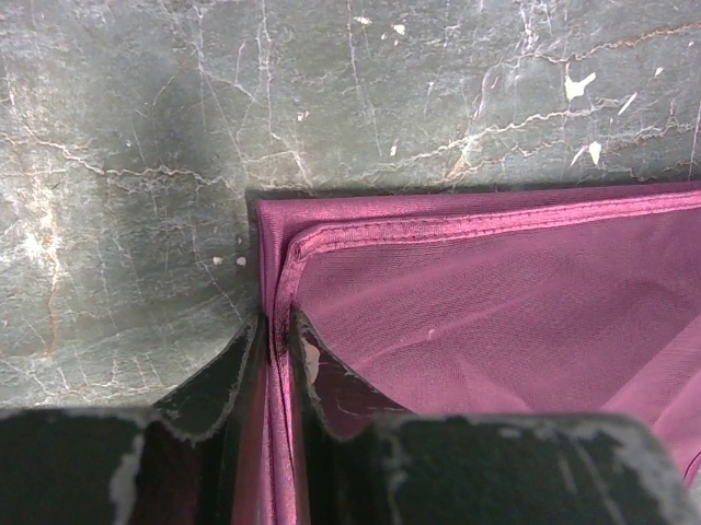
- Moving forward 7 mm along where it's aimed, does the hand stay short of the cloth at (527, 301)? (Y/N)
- Y
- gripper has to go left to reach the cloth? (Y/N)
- N
